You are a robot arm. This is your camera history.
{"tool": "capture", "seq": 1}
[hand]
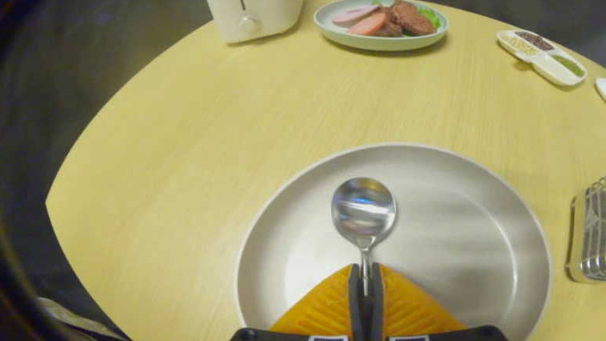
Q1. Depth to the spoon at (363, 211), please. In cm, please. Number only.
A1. 16.5

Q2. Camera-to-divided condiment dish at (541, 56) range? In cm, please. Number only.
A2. 22.3

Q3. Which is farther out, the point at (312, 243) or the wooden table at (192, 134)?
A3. wooden table at (192, 134)

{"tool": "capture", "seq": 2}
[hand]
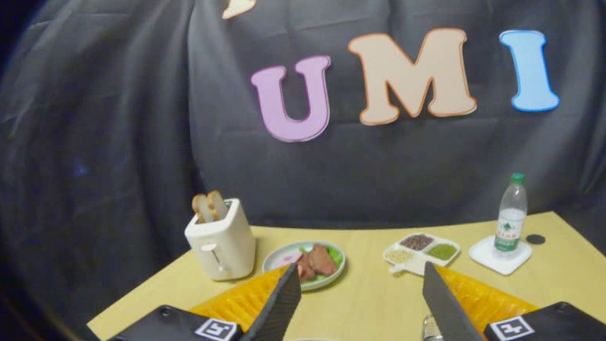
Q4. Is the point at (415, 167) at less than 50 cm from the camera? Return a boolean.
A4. false

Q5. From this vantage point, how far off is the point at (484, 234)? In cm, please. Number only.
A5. 51.7

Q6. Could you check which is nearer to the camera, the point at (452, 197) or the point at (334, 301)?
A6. point at (334, 301)

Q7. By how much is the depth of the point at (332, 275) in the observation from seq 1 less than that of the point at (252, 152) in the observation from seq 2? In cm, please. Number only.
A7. 80.5

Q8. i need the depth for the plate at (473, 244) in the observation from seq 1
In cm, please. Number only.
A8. 14.1

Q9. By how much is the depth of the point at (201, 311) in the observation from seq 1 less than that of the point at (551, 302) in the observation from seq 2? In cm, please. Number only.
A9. 5.6

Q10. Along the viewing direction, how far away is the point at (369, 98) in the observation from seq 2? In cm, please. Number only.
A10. 70.7

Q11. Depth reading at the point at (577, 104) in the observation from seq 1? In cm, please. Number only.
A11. 18.0

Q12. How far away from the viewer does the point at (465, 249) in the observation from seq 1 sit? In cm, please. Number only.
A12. 14.2

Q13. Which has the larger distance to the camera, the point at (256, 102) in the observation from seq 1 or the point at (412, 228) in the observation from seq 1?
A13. point at (256, 102) in the observation from seq 1

